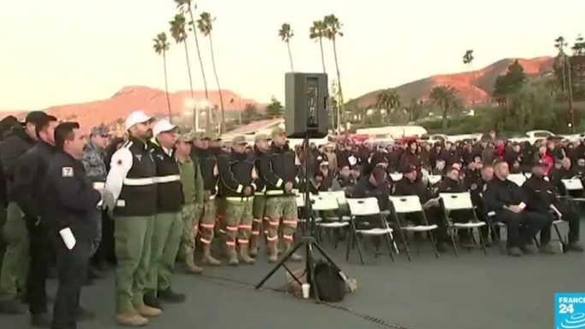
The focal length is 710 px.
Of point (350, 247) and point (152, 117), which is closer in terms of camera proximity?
point (152, 117)

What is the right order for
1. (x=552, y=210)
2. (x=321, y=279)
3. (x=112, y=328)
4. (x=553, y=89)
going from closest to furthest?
(x=112, y=328) → (x=321, y=279) → (x=552, y=210) → (x=553, y=89)

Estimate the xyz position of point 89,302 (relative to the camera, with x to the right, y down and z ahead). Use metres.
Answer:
(-1.98, 1.34, 6.91)

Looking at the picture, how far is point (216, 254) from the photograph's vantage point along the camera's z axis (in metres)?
9.86

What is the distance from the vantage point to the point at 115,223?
5.81 metres

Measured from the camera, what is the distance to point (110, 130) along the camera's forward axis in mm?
9074

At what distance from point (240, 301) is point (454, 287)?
7.59ft

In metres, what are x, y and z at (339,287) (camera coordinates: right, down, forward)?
(0.46, 1.20, 6.91)

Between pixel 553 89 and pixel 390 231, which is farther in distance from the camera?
pixel 553 89

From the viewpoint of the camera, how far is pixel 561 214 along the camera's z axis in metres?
10.3

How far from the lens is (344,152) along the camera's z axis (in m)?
24.5

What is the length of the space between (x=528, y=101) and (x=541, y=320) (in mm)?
68554

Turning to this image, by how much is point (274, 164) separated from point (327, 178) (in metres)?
5.21

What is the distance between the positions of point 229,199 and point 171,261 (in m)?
2.23

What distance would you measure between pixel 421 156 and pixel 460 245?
12.0 m

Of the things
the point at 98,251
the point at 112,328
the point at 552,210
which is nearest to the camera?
the point at 112,328

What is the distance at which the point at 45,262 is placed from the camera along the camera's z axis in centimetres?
586

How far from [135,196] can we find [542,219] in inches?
252

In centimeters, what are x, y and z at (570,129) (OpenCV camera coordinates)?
(2342, -292, 5996)

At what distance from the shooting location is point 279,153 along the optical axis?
927 centimetres

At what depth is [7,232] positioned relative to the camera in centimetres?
612

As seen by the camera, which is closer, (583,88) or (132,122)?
(132,122)

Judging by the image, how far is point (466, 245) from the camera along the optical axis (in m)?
10.5
